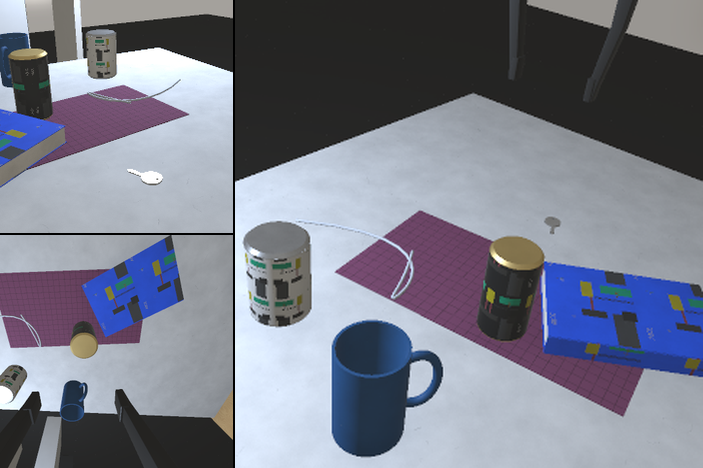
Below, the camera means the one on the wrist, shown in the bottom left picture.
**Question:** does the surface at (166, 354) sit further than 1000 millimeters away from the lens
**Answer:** no

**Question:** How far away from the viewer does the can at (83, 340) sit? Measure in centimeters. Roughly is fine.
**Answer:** approximately 31 centimeters

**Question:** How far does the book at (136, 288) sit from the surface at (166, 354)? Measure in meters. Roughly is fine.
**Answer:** approximately 0.25 meters

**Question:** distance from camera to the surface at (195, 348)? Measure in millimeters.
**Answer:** approximately 547 millimeters

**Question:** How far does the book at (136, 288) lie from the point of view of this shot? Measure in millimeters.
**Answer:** approximately 385 millimeters

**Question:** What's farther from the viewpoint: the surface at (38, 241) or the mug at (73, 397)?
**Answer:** the mug at (73, 397)

